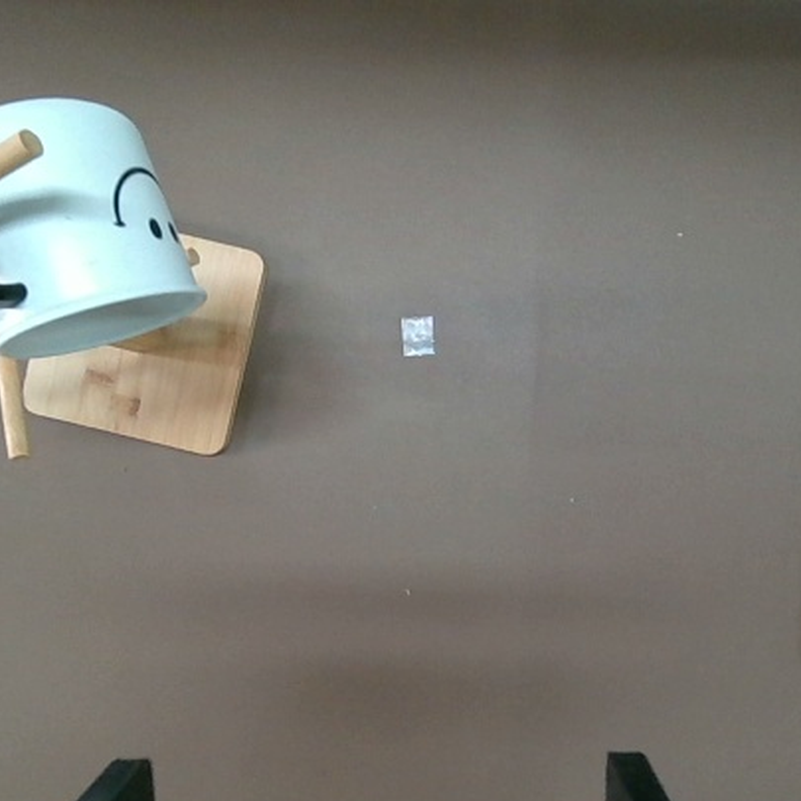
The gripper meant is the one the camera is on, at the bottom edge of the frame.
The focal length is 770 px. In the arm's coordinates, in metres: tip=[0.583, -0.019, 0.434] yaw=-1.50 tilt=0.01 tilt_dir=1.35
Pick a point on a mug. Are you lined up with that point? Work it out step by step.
Mug: pixel (74, 248)
Spot straight below the gripper: (427, 514)
Error right in the picture ≈ -0.133 m
Error up in the picture ≈ 0.148 m
Picture right, in the arm's axes = (cos(yaw), sin(yaw)) = (cos(-1.50), sin(-1.50)) = (0.071, -0.997)
Picture up, in the arm's axes = (-sin(yaw), cos(yaw)) = (0.997, 0.071)
Move = error right × picture right + error up × picture up = -0.133 × (0.071, -0.997) + 0.148 × (0.997, 0.071) = (0.138, 0.143) m
Target = tip + move = (0.583, -0.019) + (0.138, 0.143) = (0.721, 0.124) m
Distance to move = √(0.138² + 0.143²) = 0.199 m
Lined up (within 0.02 m)? 0.199 ≥ 0.02, so no
